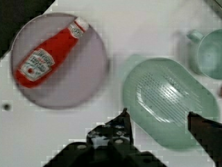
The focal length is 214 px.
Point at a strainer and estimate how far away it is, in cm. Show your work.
Pixel: (168, 101)
Opposite edges: (145, 130), (193, 78)
Apparent size = √((193 - 145)² + (130 - 78)²) = 71 px
Physical size ≈ 18.6 cm
Distance = focal length · physical size / apparent size = 214 · 18.6 / 71 = 56.1 cm
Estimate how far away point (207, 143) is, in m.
0.152
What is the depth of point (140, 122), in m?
0.556
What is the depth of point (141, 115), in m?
0.561
